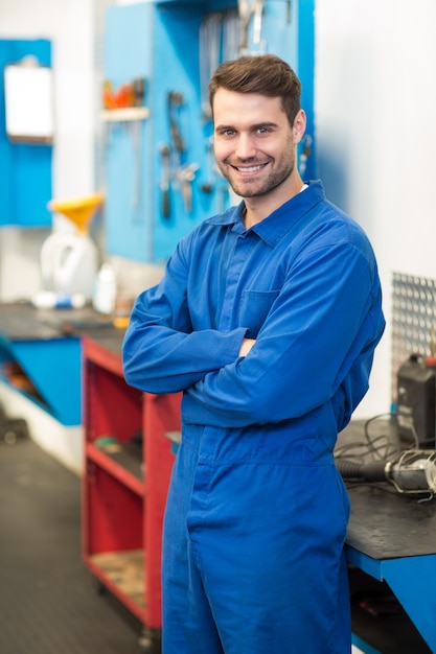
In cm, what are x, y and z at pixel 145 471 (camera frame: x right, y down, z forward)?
(-22, 45, 323)

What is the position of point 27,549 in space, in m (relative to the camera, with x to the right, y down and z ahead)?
(-0.77, 0.89, 4.20)

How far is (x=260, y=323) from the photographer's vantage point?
6.66ft

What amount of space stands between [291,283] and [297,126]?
1.19ft

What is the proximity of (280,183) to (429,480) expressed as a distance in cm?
66

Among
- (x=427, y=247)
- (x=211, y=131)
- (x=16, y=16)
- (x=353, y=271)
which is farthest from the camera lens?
(x=16, y=16)

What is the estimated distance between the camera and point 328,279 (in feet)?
6.10

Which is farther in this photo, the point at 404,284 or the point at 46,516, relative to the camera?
the point at 46,516

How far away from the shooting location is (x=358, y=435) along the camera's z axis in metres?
2.59

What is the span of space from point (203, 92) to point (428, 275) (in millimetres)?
1623

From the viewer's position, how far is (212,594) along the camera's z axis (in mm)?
1963

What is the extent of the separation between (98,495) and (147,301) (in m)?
1.74

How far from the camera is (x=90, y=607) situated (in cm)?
364

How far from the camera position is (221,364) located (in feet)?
6.57

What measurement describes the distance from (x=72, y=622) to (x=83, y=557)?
581 mm

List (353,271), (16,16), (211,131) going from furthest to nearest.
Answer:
(16,16), (211,131), (353,271)

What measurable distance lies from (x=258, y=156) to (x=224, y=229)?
0.80 ft

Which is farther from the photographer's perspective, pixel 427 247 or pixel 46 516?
pixel 46 516

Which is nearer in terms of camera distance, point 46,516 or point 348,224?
point 348,224

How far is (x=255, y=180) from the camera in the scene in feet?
6.58

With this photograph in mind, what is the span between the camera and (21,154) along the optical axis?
203 inches

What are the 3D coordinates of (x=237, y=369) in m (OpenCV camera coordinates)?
(0.04, 0.08, 1.92)

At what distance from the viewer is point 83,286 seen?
470cm
